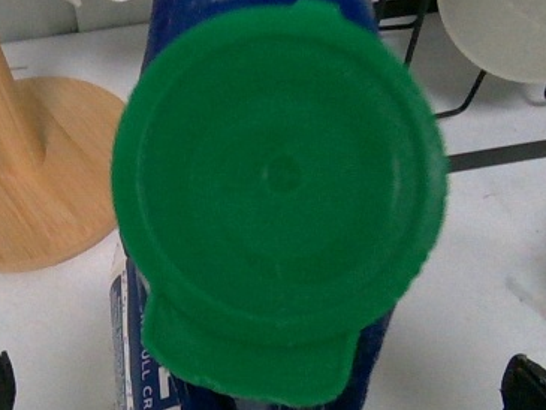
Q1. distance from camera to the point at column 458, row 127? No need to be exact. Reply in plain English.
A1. Looks like 33 cm.

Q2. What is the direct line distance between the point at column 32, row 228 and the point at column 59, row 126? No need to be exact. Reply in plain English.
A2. I get 6 cm.

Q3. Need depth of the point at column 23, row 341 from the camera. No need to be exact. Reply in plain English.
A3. Close to 25 cm.

